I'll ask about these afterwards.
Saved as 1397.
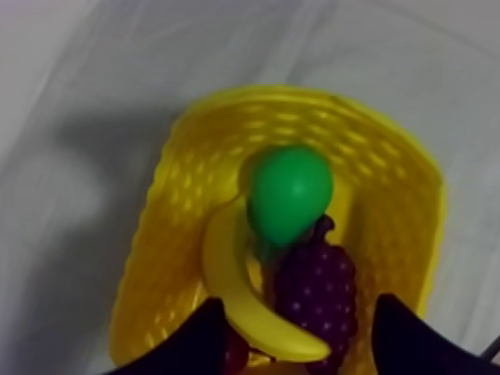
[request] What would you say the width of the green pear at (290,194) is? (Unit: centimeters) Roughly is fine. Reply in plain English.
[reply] It's about 6 centimeters across.
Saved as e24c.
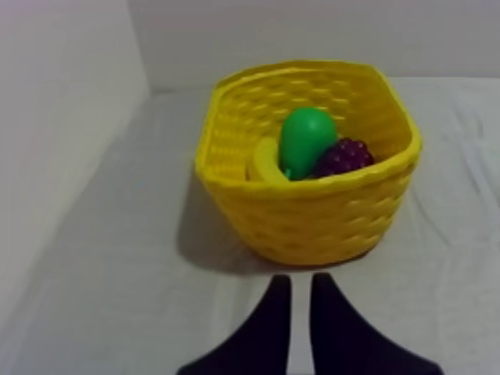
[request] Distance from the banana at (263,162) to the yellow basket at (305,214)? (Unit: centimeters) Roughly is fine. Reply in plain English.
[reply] About 14 centimeters, straight-line.
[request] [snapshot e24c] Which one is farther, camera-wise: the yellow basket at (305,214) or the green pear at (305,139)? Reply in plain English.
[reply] The green pear is the more distant one.
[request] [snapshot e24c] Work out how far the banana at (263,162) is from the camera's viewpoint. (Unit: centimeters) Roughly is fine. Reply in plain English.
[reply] 40 centimeters from the camera.
